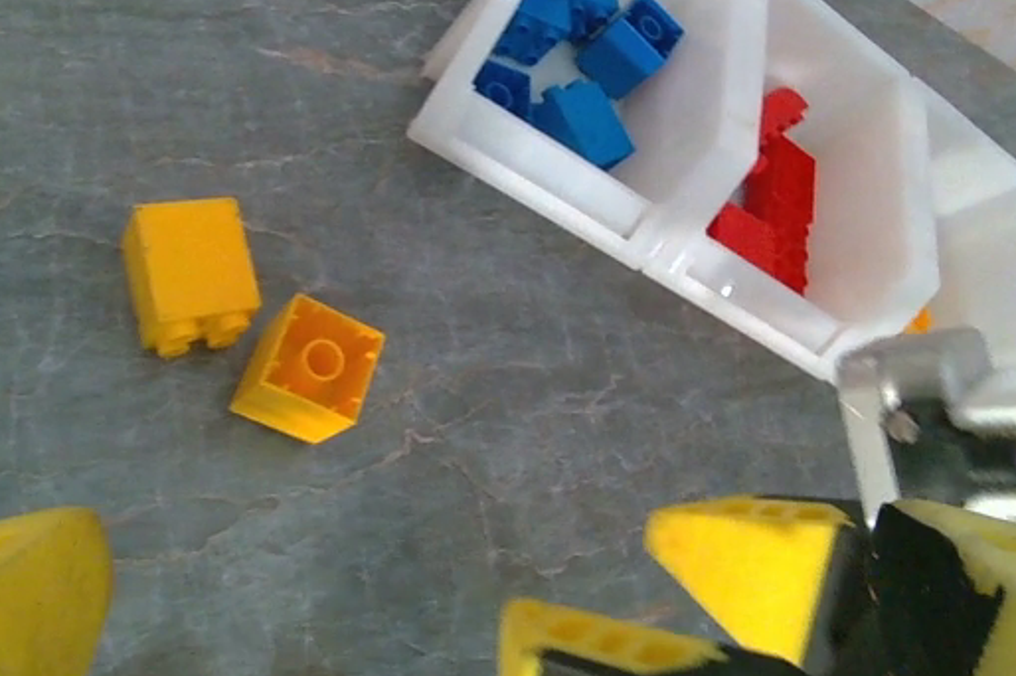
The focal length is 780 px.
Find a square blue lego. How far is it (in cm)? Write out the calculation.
Pixel: (574, 115)
Opposite edges: (544, 92), (634, 149)
Span in pixels = √((634 − 544)² + (149 − 92)²) = 107 px
Real span ≈ 5.0 cm
Distance from the camera = focal length × real span / span in pixels = 780 × 5.0 / 107 = 36.4 cm
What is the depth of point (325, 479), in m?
0.27
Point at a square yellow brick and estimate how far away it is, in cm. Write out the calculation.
Pixel: (188, 259)
Opposite edges: (176, 202), (203, 338)
Span in pixels = √((203 − 176)² + (338 − 202)²) = 139 px
Real span ≈ 4.4 cm
Distance from the camera = focal length × real span / span in pixels = 780 × 4.4 / 139 = 24.7 cm
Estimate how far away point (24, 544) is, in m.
0.08
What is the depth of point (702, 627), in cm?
32.5
